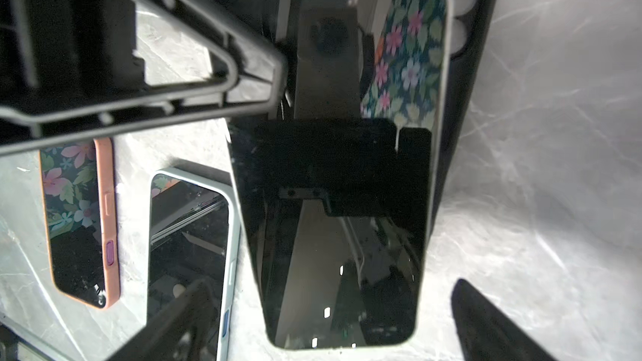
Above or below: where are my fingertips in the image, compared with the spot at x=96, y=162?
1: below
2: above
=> 1: below
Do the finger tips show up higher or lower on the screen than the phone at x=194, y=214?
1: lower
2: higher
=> 1: lower
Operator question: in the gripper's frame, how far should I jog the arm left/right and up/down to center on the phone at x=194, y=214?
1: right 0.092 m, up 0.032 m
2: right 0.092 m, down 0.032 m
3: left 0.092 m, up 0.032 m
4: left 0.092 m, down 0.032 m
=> 4: left 0.092 m, down 0.032 m
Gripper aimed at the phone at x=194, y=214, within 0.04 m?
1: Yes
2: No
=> 2: No
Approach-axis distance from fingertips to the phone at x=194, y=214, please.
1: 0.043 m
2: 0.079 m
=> 2: 0.079 m
